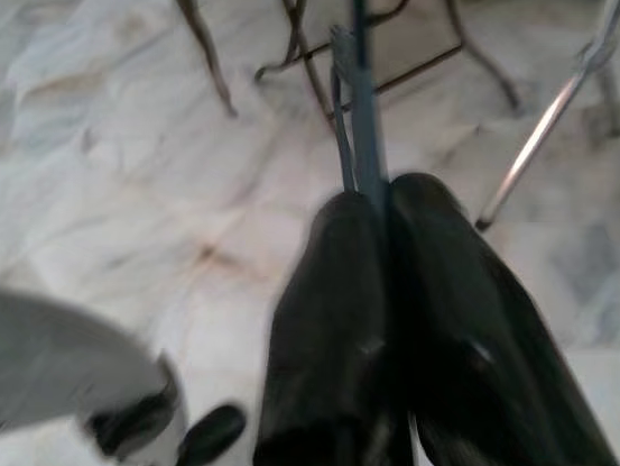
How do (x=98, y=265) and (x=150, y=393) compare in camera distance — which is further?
(x=98, y=265)

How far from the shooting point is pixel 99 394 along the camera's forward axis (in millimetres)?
371

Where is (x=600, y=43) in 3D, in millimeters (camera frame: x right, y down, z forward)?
(490, -320, 744)

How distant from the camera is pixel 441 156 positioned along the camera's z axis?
3.620ft

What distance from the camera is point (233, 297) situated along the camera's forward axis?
91.1cm

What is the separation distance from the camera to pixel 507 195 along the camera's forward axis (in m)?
0.87

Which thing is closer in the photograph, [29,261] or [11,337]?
[11,337]

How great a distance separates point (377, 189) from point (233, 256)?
895 mm

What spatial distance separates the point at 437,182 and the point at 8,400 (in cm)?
31.3

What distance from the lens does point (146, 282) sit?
38.13 inches

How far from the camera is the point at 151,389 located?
43.0 cm

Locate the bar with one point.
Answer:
(361, 121)

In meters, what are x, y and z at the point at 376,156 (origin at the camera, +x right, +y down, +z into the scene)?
(0.014, -0.016, 0.096)

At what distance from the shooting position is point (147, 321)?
916 mm

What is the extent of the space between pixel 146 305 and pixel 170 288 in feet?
0.19

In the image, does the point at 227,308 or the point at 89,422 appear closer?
the point at 89,422

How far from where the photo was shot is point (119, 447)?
1.147 feet

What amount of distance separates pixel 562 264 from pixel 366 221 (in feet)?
3.06
